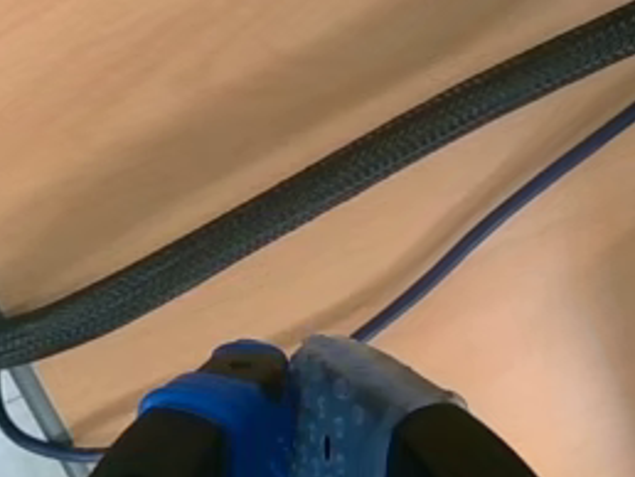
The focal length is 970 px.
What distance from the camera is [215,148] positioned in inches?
11.86

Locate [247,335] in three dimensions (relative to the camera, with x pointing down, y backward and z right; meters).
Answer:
(0.033, -0.324, -0.024)

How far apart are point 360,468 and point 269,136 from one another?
0.204 metres

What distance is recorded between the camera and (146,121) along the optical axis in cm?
29.4

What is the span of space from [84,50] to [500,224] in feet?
0.474

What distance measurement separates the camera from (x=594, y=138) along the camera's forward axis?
326mm

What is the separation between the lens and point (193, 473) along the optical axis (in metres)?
0.093

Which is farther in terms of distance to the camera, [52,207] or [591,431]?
[591,431]

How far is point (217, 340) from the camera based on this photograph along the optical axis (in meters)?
0.322

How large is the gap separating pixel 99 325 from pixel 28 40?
0.085 metres

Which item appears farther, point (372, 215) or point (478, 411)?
point (478, 411)

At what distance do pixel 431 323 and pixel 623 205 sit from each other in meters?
0.075

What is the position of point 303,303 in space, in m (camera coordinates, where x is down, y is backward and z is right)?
(0.022, -0.325, -0.005)

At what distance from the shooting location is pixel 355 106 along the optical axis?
1.009 feet

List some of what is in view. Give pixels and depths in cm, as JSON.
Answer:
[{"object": "wooden desk", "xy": [217, 11], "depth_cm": 28.9}]

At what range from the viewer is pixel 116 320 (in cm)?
28.5

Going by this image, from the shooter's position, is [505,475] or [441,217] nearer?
[505,475]

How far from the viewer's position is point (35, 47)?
0.918ft
